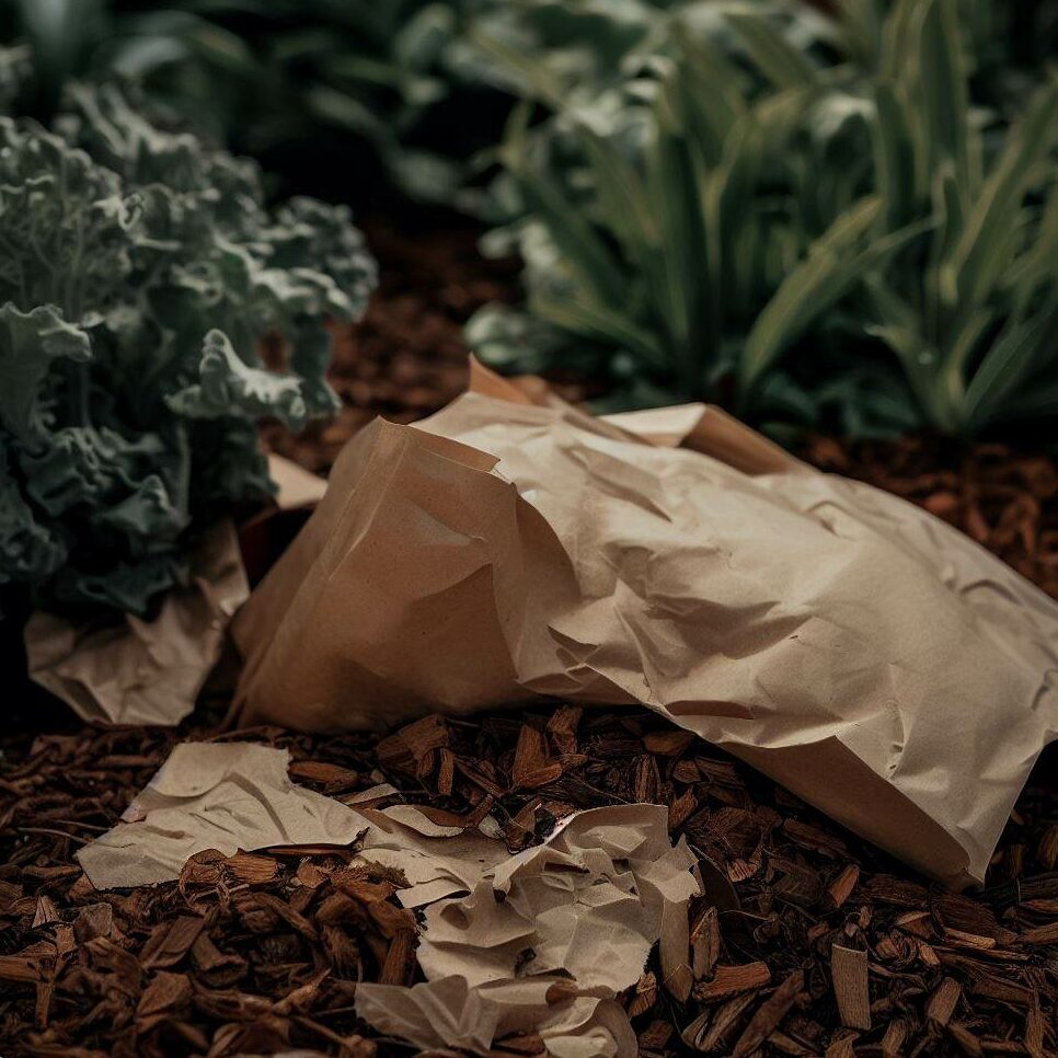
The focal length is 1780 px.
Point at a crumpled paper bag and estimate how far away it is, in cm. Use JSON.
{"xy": [142, 646], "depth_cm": 99.0}
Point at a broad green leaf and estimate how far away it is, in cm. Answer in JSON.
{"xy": [820, 282], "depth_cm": 117.3}
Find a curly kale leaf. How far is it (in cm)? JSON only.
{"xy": [238, 388], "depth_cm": 95.1}
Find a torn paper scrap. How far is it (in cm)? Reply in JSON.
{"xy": [268, 818], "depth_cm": 87.9}
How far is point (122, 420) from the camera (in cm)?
101.9
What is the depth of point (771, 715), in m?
0.863
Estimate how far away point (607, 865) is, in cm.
83.8
